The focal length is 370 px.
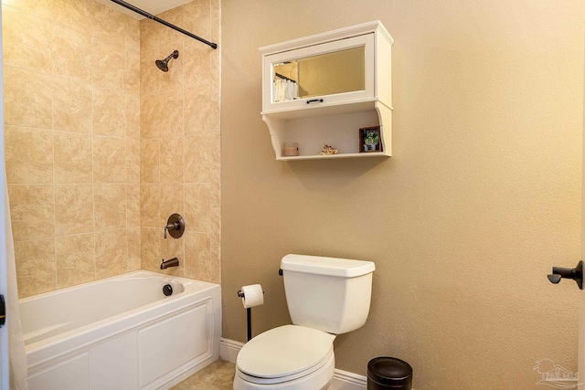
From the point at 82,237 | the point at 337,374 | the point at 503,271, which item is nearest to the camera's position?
the point at 503,271

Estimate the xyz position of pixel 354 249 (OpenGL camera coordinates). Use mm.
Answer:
(349, -310, -2082)

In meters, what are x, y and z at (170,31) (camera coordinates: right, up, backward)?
(-0.90, 1.21, -2.73)

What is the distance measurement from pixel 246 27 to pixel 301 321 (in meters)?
1.87

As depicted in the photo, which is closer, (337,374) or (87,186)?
(337,374)

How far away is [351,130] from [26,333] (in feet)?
7.28

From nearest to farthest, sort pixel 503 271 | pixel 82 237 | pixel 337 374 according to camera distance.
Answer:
pixel 503 271, pixel 337 374, pixel 82 237

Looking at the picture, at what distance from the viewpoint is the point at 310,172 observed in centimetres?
221

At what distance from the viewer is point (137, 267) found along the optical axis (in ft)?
9.62

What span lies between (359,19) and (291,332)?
5.64 ft

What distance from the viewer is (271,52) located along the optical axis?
6.66ft

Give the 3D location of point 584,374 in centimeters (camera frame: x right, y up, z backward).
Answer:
(73, -45, -92)

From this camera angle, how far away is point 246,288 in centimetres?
214

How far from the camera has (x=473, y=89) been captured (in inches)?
69.4

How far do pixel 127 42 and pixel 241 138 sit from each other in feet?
4.18

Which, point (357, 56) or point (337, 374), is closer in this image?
point (357, 56)

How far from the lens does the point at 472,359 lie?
1.79m

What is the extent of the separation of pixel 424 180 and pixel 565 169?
0.58 m

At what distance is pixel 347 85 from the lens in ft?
6.05

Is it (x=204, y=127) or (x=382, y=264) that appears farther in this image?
(x=204, y=127)

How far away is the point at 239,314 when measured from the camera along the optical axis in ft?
8.21

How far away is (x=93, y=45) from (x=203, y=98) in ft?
2.82

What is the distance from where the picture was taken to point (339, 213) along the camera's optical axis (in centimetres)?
212
